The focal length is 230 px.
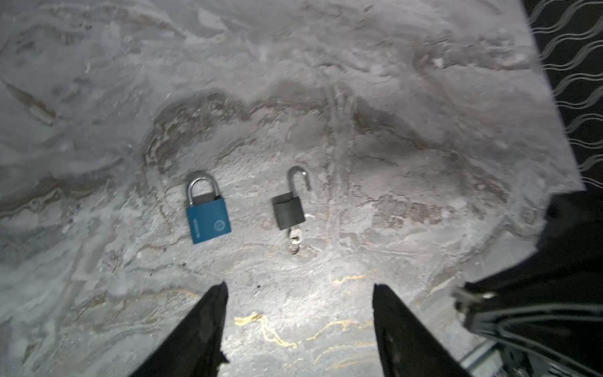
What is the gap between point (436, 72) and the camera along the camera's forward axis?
1.227ft

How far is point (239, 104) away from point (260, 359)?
0.847 ft

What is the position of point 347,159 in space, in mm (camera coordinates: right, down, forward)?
(60, -37, 308)

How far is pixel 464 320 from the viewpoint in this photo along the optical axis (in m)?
0.12

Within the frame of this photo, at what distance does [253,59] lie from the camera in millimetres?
276

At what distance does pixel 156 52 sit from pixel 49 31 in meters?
0.09

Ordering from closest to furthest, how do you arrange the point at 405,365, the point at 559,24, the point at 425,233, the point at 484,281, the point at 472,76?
the point at 405,365 < the point at 484,281 < the point at 425,233 < the point at 472,76 < the point at 559,24

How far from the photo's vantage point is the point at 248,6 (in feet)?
0.91

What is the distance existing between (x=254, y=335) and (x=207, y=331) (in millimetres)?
201

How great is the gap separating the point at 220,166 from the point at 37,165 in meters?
0.15

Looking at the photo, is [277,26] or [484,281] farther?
[277,26]

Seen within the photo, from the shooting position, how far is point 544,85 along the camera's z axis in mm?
467

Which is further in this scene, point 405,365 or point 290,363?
point 290,363

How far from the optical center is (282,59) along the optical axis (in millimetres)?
288

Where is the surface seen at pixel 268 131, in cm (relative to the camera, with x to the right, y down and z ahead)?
(-4.0, -6.5, 27.6)

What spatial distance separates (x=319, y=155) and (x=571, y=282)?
0.739ft

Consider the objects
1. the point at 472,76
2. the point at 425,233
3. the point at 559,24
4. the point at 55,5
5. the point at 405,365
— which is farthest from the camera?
the point at 559,24

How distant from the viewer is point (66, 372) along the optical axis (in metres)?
0.21

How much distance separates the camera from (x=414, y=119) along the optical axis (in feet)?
1.15

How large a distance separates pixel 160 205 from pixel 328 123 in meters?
0.21

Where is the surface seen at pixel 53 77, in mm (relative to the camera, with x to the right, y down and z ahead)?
(-234, -98, 213)

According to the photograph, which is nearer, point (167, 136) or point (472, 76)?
point (167, 136)

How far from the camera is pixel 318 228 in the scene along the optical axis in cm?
28.9
